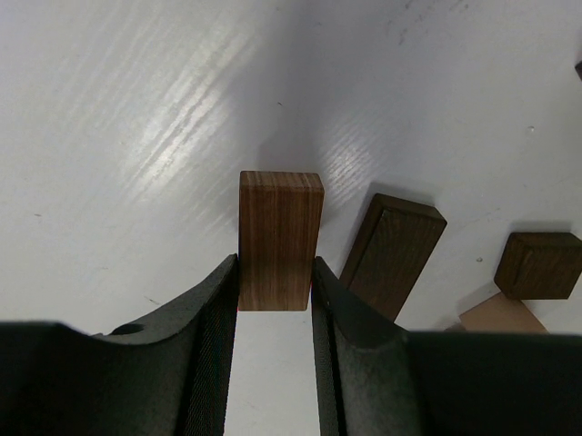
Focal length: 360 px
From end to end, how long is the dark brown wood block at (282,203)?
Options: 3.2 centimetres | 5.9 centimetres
5.9 centimetres
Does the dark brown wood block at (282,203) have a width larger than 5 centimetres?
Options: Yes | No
No
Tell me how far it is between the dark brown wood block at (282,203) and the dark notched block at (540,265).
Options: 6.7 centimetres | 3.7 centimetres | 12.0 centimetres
12.0 centimetres
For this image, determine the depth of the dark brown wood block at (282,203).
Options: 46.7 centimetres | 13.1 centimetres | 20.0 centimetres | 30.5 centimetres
13.1 centimetres
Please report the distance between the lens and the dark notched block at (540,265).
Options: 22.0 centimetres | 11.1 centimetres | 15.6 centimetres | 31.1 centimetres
15.6 centimetres
